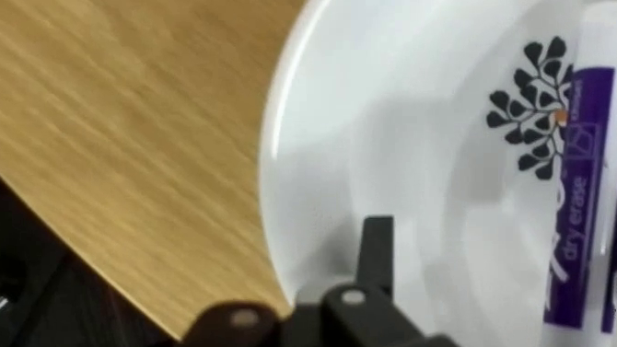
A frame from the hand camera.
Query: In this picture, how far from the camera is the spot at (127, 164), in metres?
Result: About 0.217 metres
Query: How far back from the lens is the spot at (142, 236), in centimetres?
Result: About 22.6 centimetres
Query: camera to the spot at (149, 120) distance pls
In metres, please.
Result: About 0.211 metres
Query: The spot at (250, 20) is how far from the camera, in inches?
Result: About 7.6 inches
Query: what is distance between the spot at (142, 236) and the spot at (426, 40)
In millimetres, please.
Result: About 113 millimetres
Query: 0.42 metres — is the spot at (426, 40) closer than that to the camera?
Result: Yes
